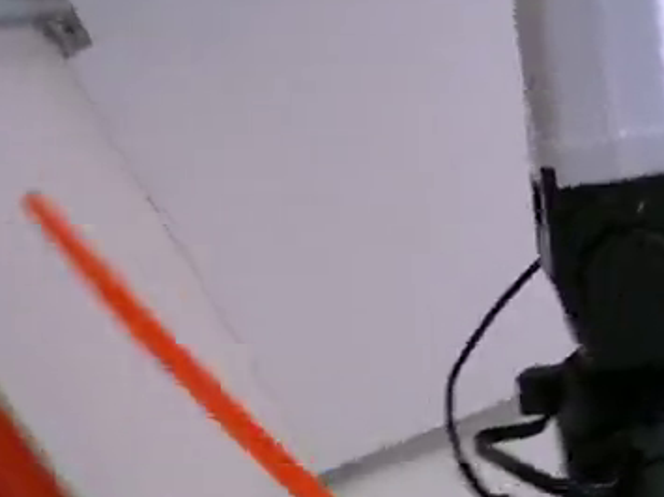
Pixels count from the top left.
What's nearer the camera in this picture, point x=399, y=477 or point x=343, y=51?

Point x=343, y=51 is closest.

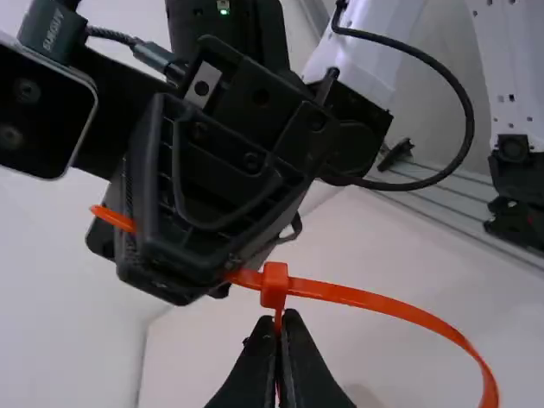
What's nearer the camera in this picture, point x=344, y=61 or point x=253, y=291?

Point x=344, y=61 is closest.

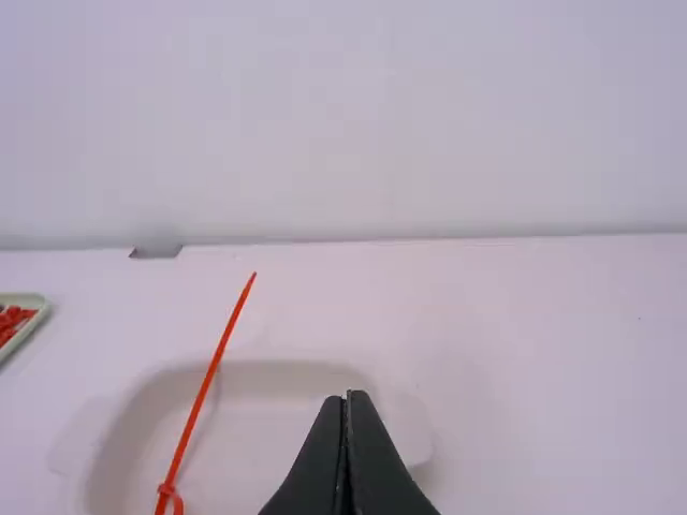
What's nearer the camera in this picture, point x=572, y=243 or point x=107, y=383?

Point x=107, y=383 is closest.

